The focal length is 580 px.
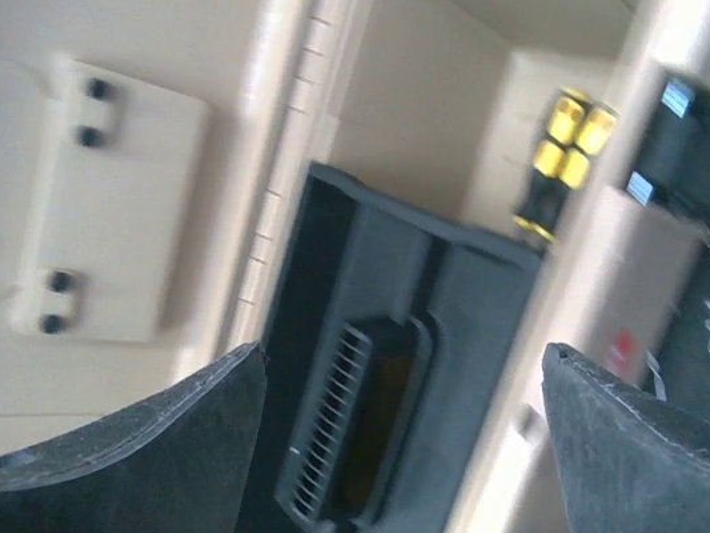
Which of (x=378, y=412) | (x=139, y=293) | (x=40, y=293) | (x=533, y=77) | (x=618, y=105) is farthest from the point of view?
(x=533, y=77)

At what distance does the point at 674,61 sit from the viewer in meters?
0.207

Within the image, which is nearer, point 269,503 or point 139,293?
point 139,293

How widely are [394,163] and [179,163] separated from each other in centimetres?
15.0

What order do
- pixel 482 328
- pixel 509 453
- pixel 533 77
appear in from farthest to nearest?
pixel 533 77 > pixel 482 328 > pixel 509 453

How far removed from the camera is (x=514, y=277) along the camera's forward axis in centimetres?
30.5

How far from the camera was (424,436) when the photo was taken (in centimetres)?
34.3

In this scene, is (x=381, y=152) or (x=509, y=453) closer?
(x=509, y=453)

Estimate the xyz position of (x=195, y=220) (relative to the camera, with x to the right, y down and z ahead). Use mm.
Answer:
(-111, -32, 417)

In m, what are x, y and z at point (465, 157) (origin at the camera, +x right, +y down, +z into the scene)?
(0.091, -0.088, 0.466)

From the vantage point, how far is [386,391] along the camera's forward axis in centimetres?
34.2

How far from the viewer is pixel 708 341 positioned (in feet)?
1.114

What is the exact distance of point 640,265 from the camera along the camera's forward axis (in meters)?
0.290

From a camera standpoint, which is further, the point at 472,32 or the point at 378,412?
the point at 472,32

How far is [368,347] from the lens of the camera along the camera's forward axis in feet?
1.060

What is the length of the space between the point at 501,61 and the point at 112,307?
341 mm

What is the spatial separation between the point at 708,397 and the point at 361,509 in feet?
0.751

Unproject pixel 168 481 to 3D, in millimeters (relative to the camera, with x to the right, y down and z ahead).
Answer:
(-29, 34, 92)

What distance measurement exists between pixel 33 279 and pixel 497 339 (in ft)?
0.930

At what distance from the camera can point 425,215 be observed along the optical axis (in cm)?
29.8

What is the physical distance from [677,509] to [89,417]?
0.441 meters

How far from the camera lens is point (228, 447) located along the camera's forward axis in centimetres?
12.0
